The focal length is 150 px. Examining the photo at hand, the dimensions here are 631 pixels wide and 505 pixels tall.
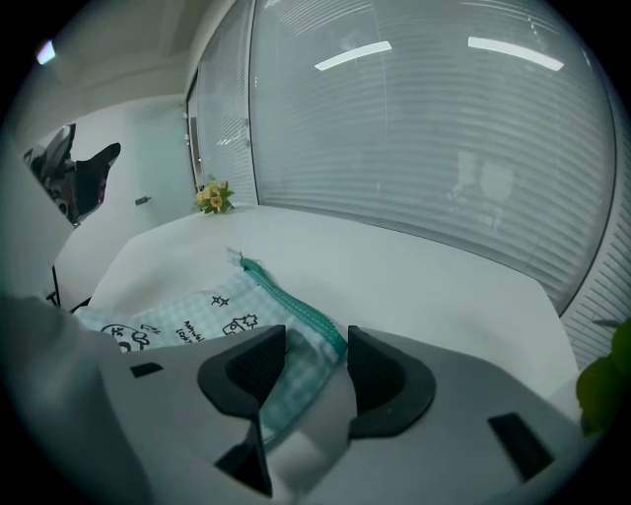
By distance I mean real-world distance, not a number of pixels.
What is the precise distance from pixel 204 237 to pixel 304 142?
0.381m

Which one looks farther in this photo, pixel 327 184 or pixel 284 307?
pixel 327 184

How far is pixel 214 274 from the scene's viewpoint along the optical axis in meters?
0.181

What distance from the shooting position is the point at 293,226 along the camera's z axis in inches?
13.75

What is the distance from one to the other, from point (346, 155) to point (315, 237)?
0.743ft

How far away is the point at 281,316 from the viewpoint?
120 millimetres

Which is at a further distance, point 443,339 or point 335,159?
point 335,159

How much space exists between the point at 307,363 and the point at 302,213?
42.1 centimetres

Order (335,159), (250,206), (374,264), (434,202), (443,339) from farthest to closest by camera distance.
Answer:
(250,206)
(335,159)
(434,202)
(374,264)
(443,339)

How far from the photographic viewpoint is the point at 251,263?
181 mm

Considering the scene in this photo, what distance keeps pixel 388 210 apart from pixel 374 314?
27.0cm

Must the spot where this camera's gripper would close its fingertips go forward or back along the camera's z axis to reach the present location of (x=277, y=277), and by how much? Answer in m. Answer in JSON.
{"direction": "forward", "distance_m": 0.072}

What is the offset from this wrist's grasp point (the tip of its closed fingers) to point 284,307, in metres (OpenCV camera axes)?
(-0.022, -0.005, 0.021)

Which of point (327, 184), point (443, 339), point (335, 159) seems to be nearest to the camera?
point (443, 339)

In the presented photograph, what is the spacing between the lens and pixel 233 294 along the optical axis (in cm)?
13.7

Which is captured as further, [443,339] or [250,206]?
[250,206]

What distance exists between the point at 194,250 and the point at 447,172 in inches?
20.28

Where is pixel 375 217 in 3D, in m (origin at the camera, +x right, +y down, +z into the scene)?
(0.142, -0.089, 0.346)

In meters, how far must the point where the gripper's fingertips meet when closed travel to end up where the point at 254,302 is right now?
0.059

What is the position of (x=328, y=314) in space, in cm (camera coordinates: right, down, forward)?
(1.0, 5.5, 12.9)

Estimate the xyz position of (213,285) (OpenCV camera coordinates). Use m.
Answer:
(-0.129, 0.039, 0.161)

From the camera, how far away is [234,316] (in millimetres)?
118

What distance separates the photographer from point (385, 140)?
25.5cm

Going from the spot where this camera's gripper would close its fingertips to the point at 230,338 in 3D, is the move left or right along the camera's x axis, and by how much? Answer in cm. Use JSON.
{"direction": "left", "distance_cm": 4.4}

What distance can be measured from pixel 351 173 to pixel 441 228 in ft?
0.791

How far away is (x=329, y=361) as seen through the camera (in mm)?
90

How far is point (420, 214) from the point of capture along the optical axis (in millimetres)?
274
